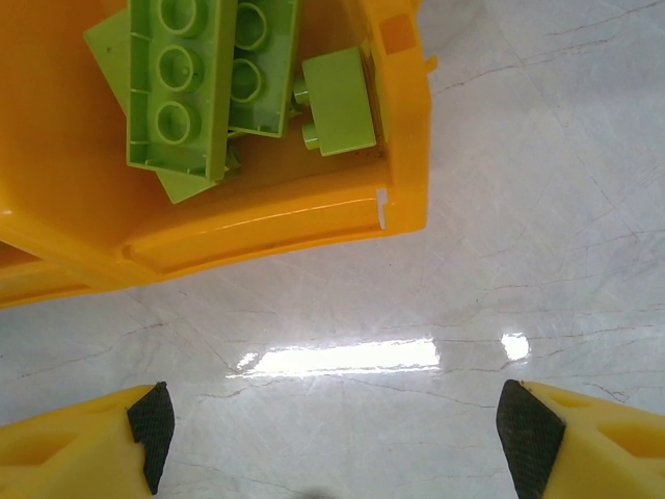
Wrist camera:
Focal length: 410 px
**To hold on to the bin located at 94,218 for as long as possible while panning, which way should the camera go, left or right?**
left

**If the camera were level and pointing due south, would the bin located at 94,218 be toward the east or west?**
east

